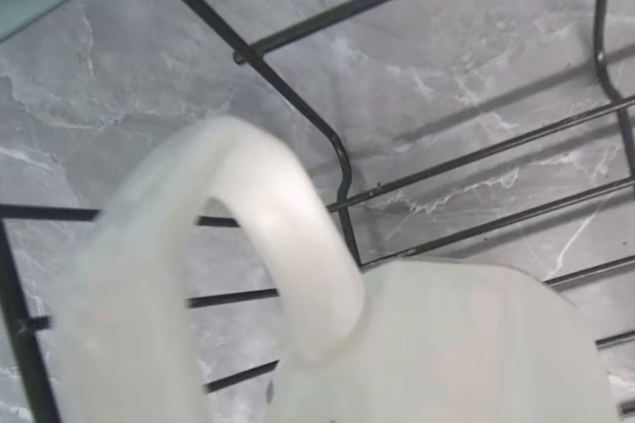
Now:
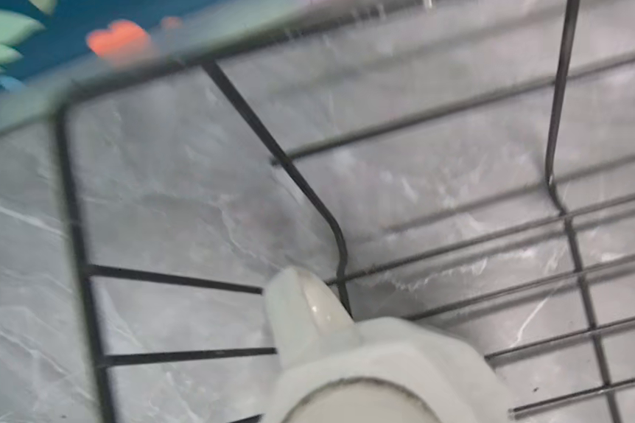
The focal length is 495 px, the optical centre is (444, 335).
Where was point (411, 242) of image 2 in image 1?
[426, 153]
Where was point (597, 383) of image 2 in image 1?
out of view
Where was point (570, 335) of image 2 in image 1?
[623, 260]
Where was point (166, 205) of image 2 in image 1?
[150, 126]
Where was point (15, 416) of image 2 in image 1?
hidden
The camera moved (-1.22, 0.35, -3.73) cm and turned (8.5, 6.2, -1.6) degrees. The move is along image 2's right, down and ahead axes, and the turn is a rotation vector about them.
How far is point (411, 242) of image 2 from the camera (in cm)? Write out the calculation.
Match in image 1: (426, 153)
Lens distortion: small, but non-square pixels can throw off triangulation
Estimated depth ≈ 25.4 cm
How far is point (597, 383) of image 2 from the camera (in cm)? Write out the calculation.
Match in image 1: out of view, so can't triangulate
Estimated depth ≈ 24.3 cm
